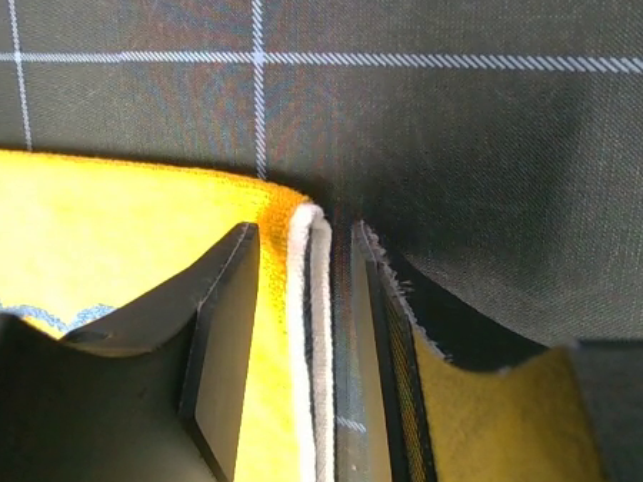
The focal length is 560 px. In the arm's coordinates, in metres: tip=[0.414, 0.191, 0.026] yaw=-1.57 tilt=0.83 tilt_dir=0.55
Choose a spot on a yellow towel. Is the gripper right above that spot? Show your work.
Yellow towel: at (62, 236)
Where the gripper would land: (306, 236)
Error right in the image ≈ -0.106 m
Error up in the image ≈ -0.019 m
Image right, in the arm's axes = (cos(yaw), sin(yaw)) = (cos(-1.57), sin(-1.57)) = (0.001, -1.000)
Image up, in the arm's axes = (-sin(yaw), cos(yaw)) = (1.000, 0.001)
Move = error right × image right + error up × image up = -0.106 × (0.001, -1.000) + (-0.019) × (1.000, 0.001) = (-0.019, 0.106) m
Goal = tip + move = (0.414, 0.191) + (-0.019, 0.106) = (0.395, 0.297) m
Distance to move = √((-0.019)² + 0.106²) = 0.108 m
Lined up (within 0.02 m)? 0.108 ≥ 0.02, so no
